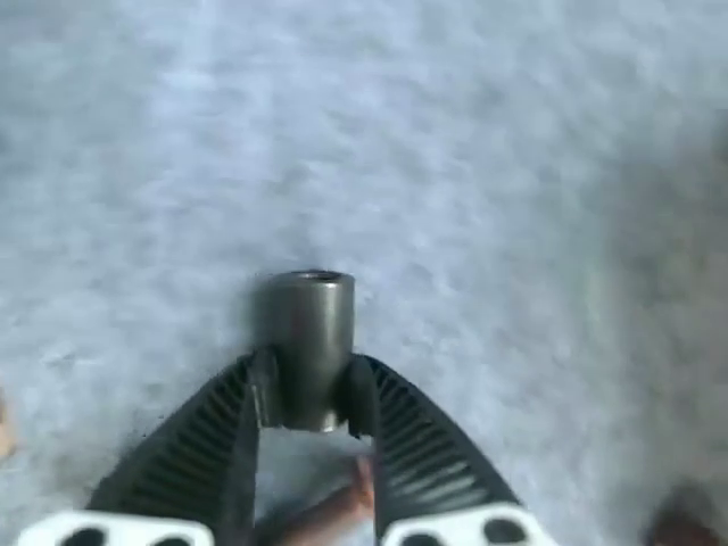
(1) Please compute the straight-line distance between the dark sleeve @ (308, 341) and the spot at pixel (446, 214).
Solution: Roughly 4.4 cm.
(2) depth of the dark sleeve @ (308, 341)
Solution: Roughly 10.8 cm.
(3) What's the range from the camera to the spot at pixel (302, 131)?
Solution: Roughly 11.5 cm.
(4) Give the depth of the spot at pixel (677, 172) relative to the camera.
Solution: Roughly 12.7 cm.
